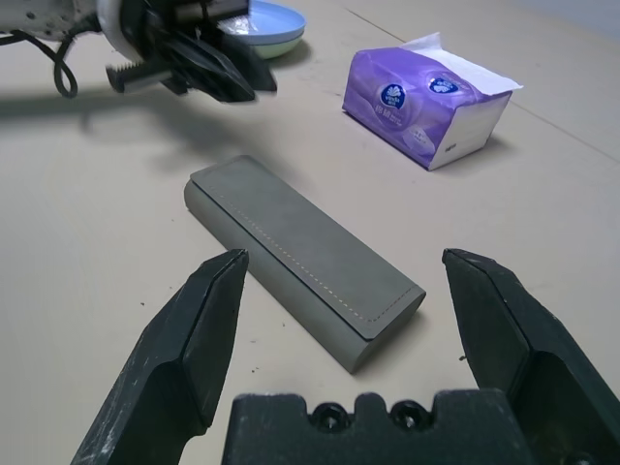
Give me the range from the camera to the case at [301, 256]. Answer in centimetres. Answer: 20.3 cm
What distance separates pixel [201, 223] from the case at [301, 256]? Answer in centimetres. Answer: 7.8 cm
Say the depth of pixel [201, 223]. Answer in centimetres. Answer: 24.4 cm
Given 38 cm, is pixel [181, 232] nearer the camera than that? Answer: yes
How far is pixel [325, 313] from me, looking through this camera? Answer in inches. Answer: 7.4 in
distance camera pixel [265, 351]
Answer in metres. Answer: 0.188 m
